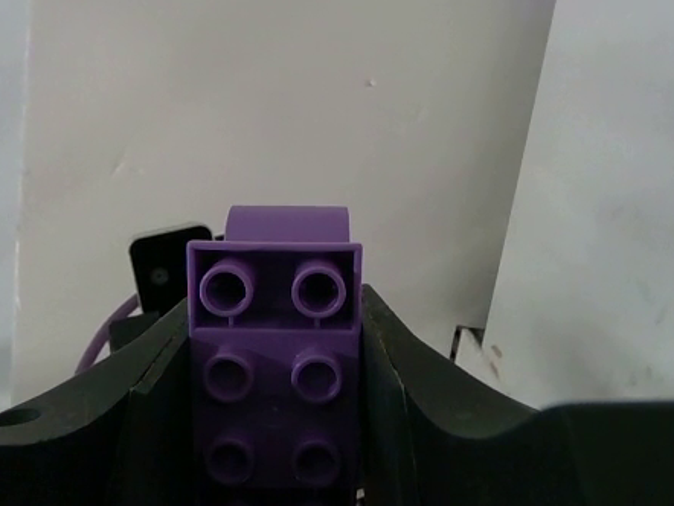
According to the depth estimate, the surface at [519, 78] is 68.6 cm from the camera.
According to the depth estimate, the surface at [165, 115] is 66.7 cm from the camera.
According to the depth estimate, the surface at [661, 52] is 40.7 cm from the camera.
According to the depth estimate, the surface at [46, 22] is 62.4 cm from the camera.
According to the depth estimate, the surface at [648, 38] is 42.3 cm from the camera.
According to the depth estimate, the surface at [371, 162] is 70.4 cm from the camera.
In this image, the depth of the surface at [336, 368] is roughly 10.9 cm.
